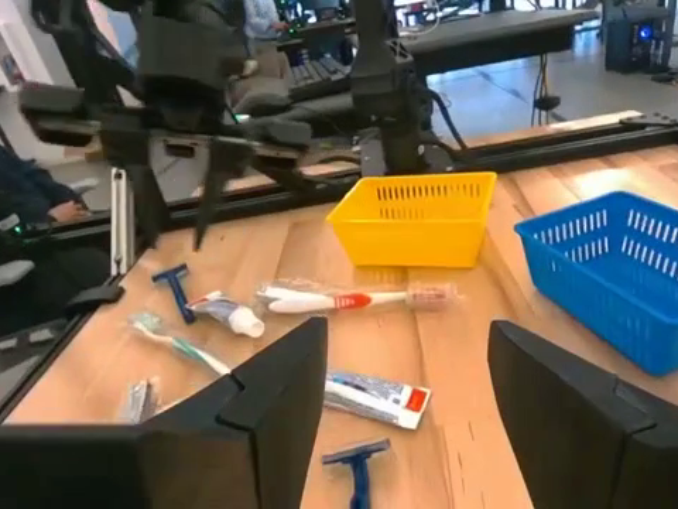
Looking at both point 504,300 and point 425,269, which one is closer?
point 504,300

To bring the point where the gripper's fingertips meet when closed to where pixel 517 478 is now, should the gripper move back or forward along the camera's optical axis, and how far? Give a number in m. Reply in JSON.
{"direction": "forward", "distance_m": 0.131}

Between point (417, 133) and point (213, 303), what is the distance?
331 mm

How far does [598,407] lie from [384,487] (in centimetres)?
22.2

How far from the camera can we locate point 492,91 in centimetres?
378.0

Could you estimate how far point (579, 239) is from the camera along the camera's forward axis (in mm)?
379

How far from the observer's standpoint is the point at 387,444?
260mm

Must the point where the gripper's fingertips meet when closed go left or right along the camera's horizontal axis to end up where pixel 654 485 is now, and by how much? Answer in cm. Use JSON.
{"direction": "right", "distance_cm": 1.7}

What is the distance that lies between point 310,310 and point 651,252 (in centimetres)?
29.3

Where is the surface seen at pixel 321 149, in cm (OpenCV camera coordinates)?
(-3.1, -19.8, 87.0)

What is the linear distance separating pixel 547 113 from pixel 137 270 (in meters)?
1.057

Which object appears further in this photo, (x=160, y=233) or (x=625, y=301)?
(x=160, y=233)

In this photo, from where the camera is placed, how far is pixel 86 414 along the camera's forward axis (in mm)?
361

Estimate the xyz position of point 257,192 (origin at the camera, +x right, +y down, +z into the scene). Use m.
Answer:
(-0.115, -0.088, 0.671)

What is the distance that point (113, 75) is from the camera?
1.878 ft

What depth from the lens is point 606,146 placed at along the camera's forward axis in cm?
59.0

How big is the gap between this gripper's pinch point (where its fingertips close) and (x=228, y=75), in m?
0.237

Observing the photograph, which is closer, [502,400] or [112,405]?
[502,400]

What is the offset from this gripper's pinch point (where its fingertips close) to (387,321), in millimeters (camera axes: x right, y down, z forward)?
(22, 37, 273)

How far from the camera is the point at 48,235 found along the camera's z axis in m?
0.697

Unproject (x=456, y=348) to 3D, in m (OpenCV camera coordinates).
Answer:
(0.088, 0.070, 0.336)

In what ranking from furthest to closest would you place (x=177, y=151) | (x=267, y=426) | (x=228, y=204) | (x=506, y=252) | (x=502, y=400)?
(x=228, y=204) → (x=506, y=252) → (x=177, y=151) → (x=502, y=400) → (x=267, y=426)

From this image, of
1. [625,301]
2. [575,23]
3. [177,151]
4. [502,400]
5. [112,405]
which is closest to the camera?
[502,400]

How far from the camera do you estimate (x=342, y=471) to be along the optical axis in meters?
0.268

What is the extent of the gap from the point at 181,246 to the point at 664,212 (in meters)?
0.532

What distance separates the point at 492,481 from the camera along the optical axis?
0.792ft

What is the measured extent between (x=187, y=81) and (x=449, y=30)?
0.828 meters
